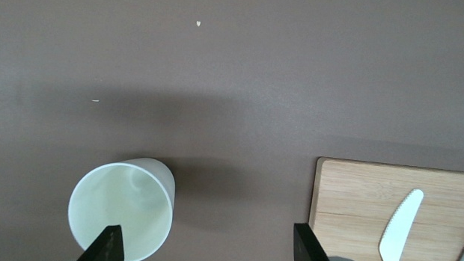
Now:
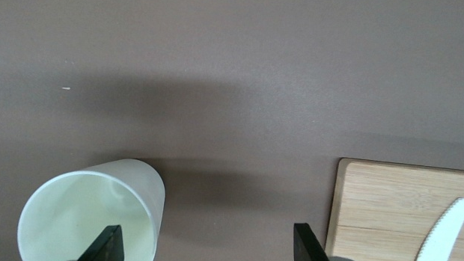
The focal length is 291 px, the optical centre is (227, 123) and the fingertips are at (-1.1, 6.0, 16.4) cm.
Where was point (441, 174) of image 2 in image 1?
[400, 170]
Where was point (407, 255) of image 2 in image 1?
[373, 236]
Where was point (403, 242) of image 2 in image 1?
[370, 226]
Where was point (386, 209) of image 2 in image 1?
[355, 198]
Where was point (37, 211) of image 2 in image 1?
[82, 195]
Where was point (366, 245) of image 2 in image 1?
[339, 228]
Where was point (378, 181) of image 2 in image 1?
[348, 175]
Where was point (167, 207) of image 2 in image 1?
[177, 198]
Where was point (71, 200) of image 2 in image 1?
[106, 186]
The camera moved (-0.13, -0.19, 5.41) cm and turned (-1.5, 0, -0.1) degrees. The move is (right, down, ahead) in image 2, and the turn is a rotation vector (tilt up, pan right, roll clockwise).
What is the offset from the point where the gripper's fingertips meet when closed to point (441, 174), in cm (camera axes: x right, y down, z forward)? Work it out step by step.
In image 1: (400, 170)
Lens distortion: small
Corrected for the turn = (400, 170) rotated by (1.5, 0, 0.1) degrees = (399, 163)
Disparity in x = 399 − 441 = -42 px
Pixels from centre = 399 − 227 = 172 px
Depth = (focal length × move right − pixels from centre × move ahead) ÷ disparity = (291 × (-0.13) − 172 × 5.41) ÷ (-42) = (-37.83 − 930.52) ÷ (-42) = -968.35 ÷ (-42) = 23.1 cm
Right of the camera ≈ 17.3 cm
Down from the camera ≈ 4.1 cm
From the fingertips = (right, down, depth) − fingertips = (17.3, 4.1, 23.1) − (-1.1, 6.0, 16.4) = (18.4, -1.9, 6.7) cm
Would the fingertips close on that exact spot? no
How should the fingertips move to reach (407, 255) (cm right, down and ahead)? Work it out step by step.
In image 1: (373, 236)
Lens distortion: small
Corrected for the turn = (373, 236) rotated by (1.5, 0, 0.1) degrees = (371, 228)
Disparity in x = 371 − 407 = -36 px
Pixels from centre = 371 − 227 = 144 px
Depth = (focal length × move right − pixels from centre × move ahead) ÷ disparity = (291 × (-0.13) − 144 × 5.41) ÷ (-36) = (-37.83 − 779.04) ÷ (-36) = -816.87 ÷ (-36) = 22.7 cm
Right of the camera ≈ 14.3 cm
Down from the camera ≈ 10.4 cm
From the fingertips = (right, down, depth) − fingertips = (14.3, 10.4, 22.7) − (-1.1, 6.0, 16.4) = (15.4, 4.4, 6.3) cm
Would the fingertips close on that exact spot? no
